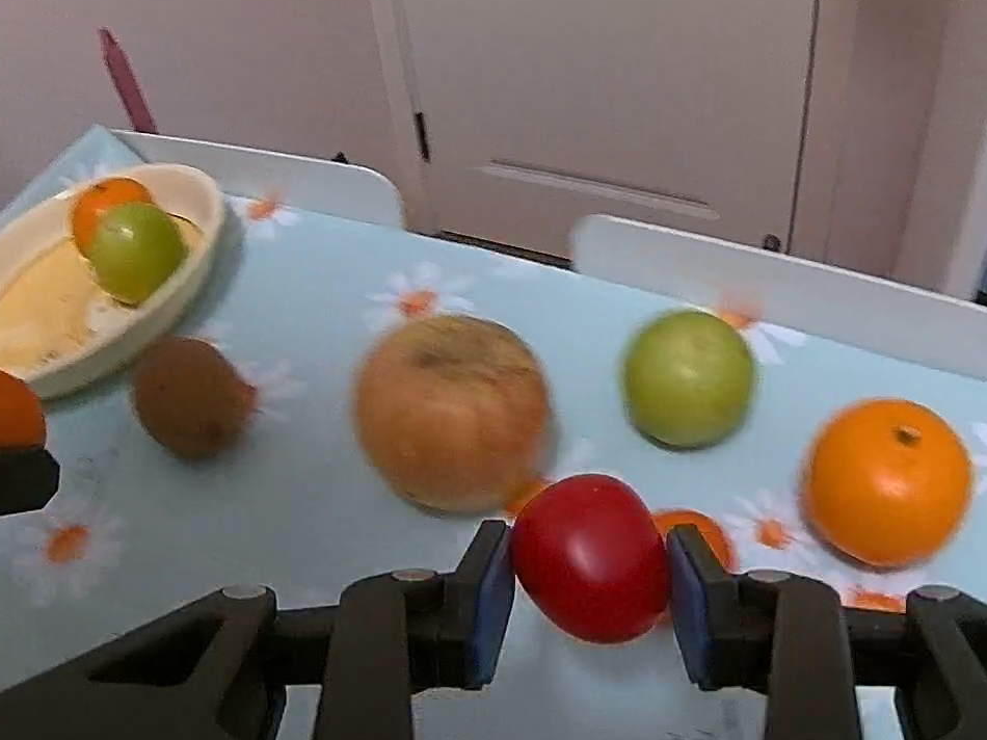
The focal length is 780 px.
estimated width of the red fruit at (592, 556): 0.026 metres.
